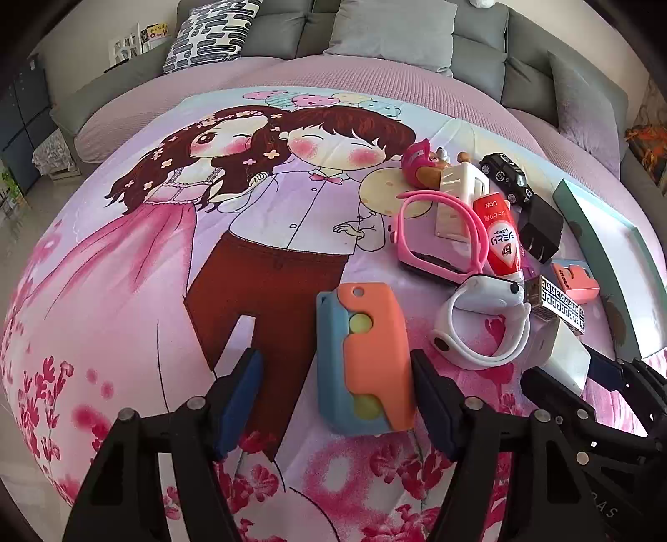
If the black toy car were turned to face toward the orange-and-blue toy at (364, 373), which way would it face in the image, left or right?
left

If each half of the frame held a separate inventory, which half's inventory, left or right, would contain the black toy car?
right

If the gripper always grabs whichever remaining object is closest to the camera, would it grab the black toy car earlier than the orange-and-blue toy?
no

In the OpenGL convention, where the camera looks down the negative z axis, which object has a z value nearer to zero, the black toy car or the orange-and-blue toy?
the orange-and-blue toy

